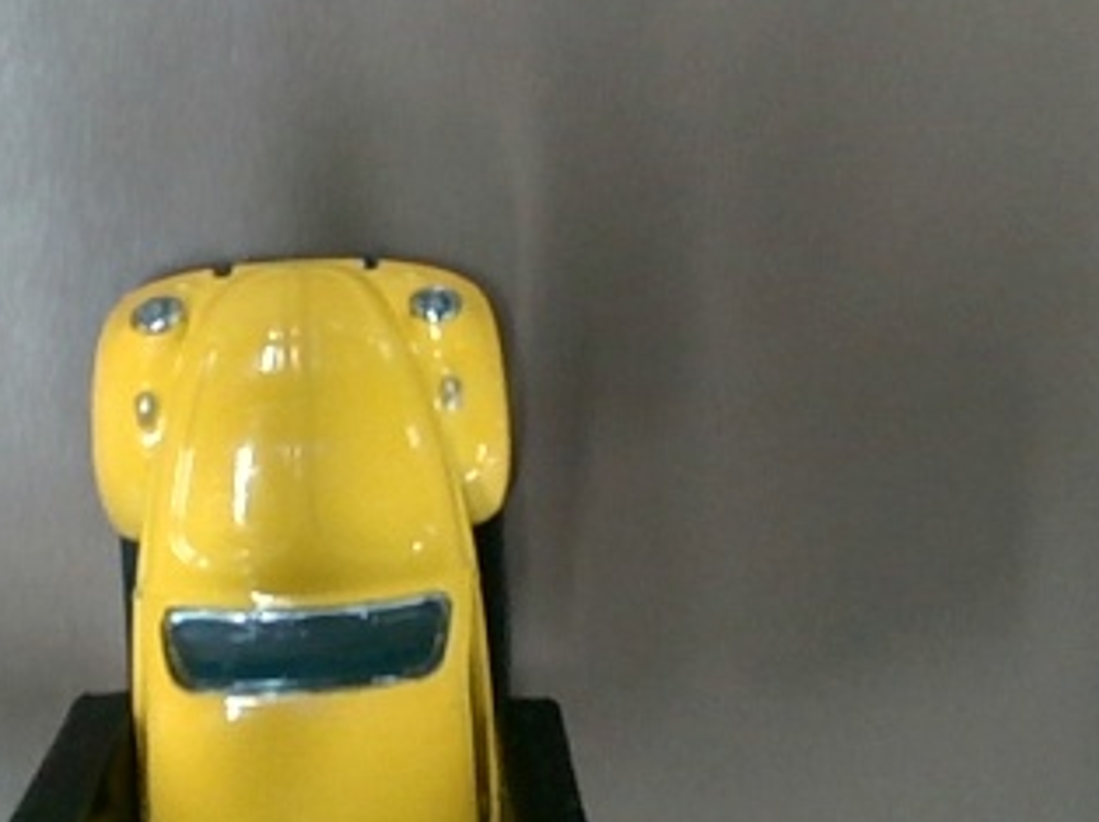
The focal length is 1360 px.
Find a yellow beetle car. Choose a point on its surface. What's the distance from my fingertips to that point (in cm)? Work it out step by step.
Where the fingertips would meet: at (314, 769), depth ≈ 16.4 cm
Yellow beetle car: at (299, 414), depth ≈ 13.9 cm
Forward = object depth - fingertip depth = 13.9 - 16.4 = -2.5 cm
Right of the fingertips ≈ 0.0 cm
Down from the fingertips ≈ -4.6 cm
Distance = √(forward² + right² + down²) = √((-2.5)² + 0.0² + (-4.6)²) = 5.2 cm
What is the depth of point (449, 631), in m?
0.139
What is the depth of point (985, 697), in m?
0.178
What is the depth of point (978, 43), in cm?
17.1
